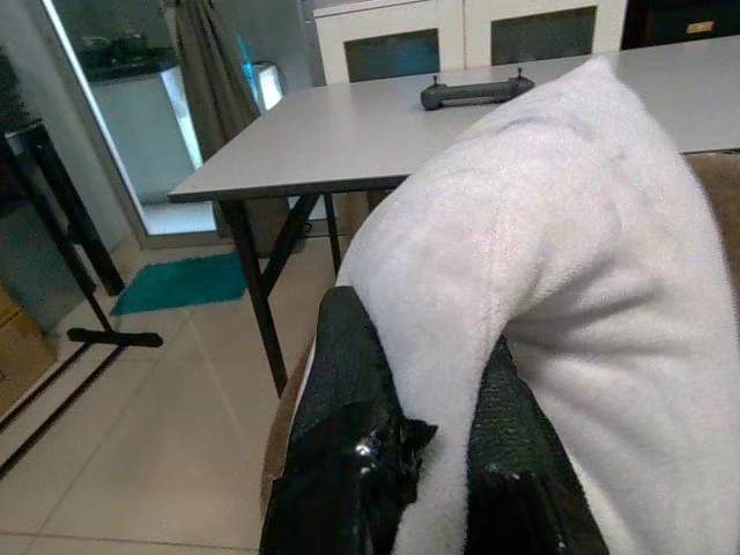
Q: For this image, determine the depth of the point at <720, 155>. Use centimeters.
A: 50.7
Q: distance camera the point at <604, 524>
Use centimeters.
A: 8.6
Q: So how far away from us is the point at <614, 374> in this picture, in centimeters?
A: 9.2
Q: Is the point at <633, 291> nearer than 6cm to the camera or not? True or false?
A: false
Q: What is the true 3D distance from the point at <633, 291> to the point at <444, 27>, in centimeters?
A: 109.3
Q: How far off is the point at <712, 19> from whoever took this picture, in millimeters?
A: 969
